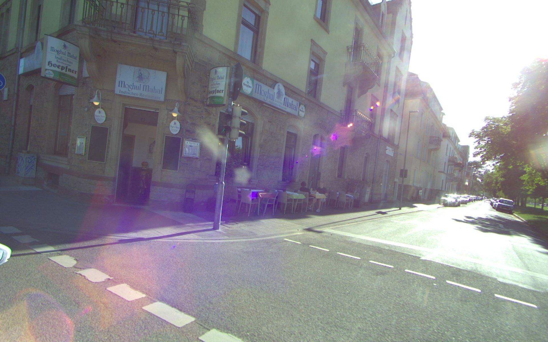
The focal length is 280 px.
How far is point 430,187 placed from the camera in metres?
42.9

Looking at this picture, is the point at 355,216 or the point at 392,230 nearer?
the point at 392,230

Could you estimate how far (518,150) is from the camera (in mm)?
27512

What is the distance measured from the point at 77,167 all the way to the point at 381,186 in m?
20.8

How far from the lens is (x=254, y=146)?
1079 cm

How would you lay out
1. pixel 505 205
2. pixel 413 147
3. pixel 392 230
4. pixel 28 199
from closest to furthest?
pixel 28 199, pixel 392 230, pixel 413 147, pixel 505 205

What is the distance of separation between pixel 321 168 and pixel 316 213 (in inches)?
147

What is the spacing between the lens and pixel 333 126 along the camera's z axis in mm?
15683

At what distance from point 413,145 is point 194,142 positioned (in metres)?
29.2

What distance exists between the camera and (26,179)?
9.73m

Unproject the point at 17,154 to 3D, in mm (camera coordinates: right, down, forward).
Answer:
(-10379, -929, 11359)

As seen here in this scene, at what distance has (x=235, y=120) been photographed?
7.08 m

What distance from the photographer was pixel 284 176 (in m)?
12.8

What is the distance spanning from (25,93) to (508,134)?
36758 millimetres

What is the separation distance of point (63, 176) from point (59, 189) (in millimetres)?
471

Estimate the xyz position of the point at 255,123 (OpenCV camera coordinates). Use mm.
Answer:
(-747, -2049, 10808)

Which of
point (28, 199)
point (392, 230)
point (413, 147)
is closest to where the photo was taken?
point (28, 199)

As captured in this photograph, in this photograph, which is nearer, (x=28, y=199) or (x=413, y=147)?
(x=28, y=199)

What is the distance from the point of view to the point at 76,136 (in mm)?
8390

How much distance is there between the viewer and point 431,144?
3779cm

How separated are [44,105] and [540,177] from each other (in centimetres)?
4955

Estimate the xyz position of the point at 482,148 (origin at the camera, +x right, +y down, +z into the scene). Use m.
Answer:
(21.05, -2.97, 28.66)

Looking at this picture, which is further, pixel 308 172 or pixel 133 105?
pixel 308 172
